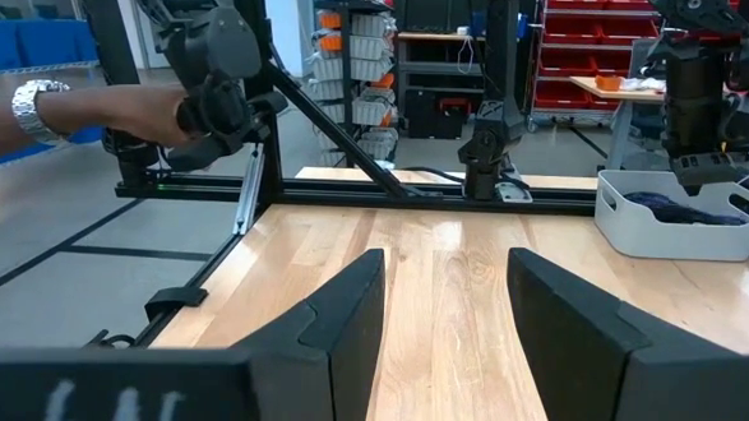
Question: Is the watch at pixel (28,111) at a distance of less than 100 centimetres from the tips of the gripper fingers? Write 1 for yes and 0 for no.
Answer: 1

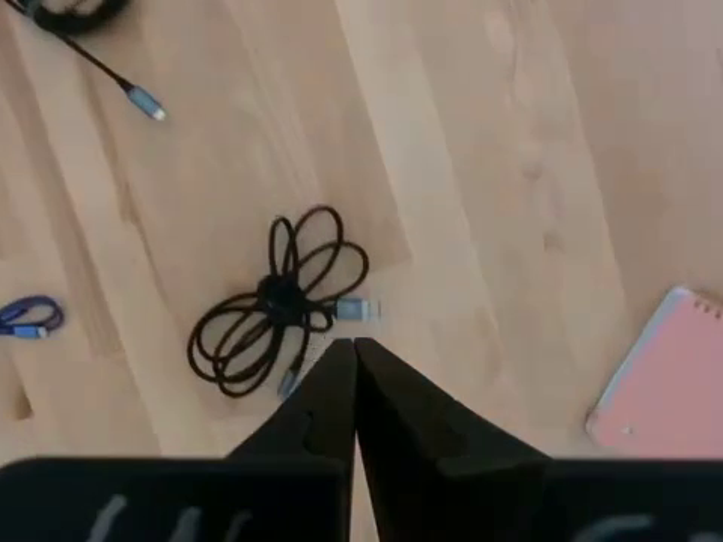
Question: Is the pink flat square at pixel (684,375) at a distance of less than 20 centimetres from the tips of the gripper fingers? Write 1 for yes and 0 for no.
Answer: 0

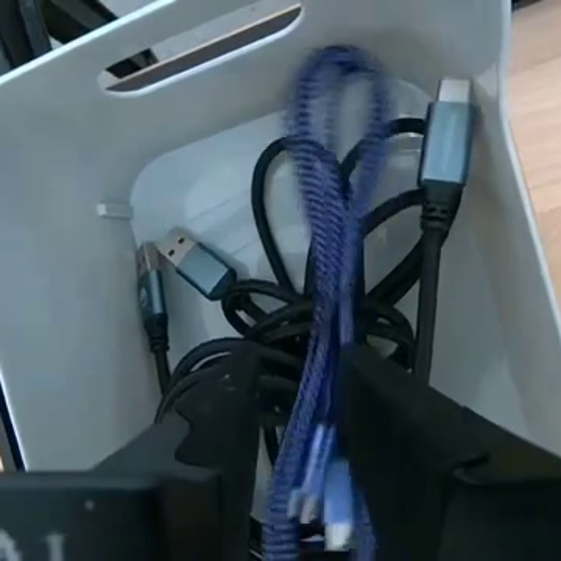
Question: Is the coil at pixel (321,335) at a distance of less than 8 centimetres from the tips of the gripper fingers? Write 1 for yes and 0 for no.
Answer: 1

